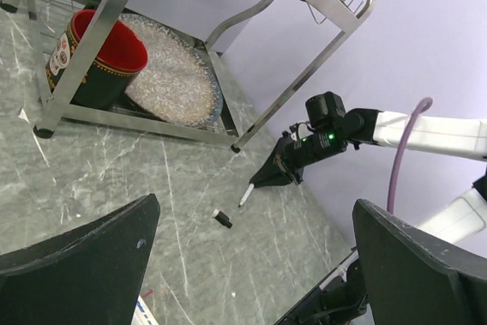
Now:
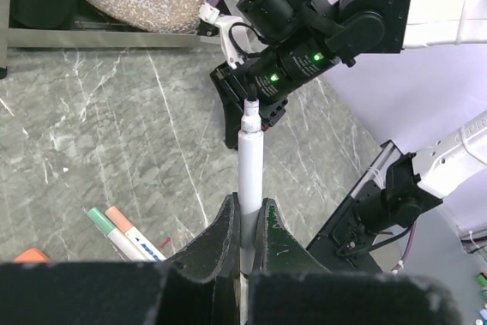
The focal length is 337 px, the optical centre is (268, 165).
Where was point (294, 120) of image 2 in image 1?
[274, 212]
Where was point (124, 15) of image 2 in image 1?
[150, 107]
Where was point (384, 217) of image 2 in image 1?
[348, 309]
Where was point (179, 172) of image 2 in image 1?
[170, 236]
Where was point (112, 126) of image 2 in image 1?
[122, 189]
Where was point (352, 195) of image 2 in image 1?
[321, 287]
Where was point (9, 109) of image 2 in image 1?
[47, 161]
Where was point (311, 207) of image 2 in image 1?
[281, 289]
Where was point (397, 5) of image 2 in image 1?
moved
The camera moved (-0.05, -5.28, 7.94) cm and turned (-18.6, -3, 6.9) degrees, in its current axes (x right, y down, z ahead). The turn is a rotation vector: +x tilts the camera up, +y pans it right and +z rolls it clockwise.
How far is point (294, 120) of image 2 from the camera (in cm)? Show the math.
Match in image 1: (274, 212)
Lens distortion: small
With the camera's turn undone = (274, 212) rotated by (18.6, 3, -6.9) degrees = (291, 100)
Disparity in y = 100 - 120 = -20 px
Pixels from centre = 100 - 165 = -65 px
Depth = (focal length * move down - pixels from centre * move ahead) / disparity = (337 * (-5.28) - (-65) * 7.94) / (-20) = (-1779.36 - (-516.1)) / (-20) = -1263.26 / (-20) = 63.2 cm
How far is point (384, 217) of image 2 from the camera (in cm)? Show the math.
Match in image 1: (348, 309)
Lens distortion: small
With the camera's turn undone = (348, 309) rotated by (18.6, 3, -6.9) degrees = (370, 182)
Disparity in y = 182 - 217 = -35 px
Pixels from centre = 182 - 165 = 17 px
Depth = (focal length * move down - pixels from centre * move ahead) / disparity = (337 * (-5.28) - 17 * 7.94) / (-35) = (-1779.36 - 134.98) / (-35) = -1914.34 / (-35) = 54.7 cm
